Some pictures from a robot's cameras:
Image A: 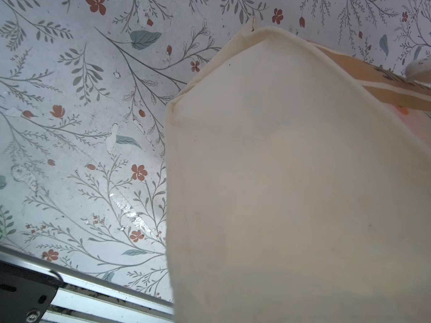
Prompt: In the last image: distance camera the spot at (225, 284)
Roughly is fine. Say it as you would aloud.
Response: Fifteen centimetres

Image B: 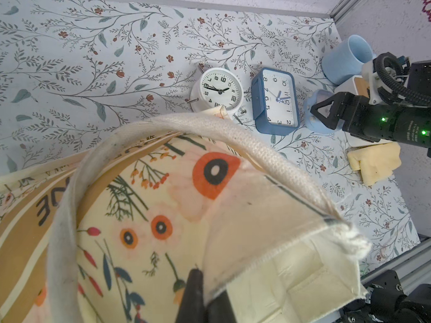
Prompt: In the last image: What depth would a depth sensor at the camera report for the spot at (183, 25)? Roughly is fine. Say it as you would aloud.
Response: Forty-eight centimetres

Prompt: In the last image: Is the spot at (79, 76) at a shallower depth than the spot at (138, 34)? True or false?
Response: True

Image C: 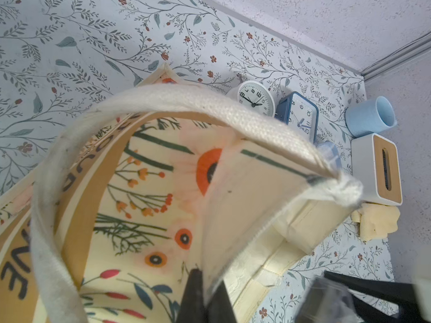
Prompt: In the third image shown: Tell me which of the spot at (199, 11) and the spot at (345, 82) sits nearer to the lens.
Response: The spot at (199, 11)

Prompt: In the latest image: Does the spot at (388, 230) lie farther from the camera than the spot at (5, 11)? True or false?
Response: True

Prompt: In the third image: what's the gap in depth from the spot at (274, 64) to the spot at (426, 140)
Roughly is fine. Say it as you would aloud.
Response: Eleven centimetres

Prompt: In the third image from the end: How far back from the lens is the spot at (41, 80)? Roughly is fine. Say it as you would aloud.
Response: Nineteen centimetres

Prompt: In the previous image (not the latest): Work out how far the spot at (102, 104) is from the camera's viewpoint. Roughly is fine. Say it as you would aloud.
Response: Thirty-nine centimetres

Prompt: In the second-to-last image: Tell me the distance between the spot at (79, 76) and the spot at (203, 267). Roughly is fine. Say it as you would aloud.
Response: Forty-three centimetres

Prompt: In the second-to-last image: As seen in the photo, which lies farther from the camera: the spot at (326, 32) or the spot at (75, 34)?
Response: The spot at (326, 32)

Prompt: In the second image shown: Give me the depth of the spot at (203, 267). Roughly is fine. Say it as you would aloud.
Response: Nine centimetres

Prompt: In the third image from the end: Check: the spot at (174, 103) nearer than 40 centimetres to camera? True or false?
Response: True

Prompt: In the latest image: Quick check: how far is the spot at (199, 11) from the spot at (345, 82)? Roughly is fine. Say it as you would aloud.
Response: Fifty centimetres

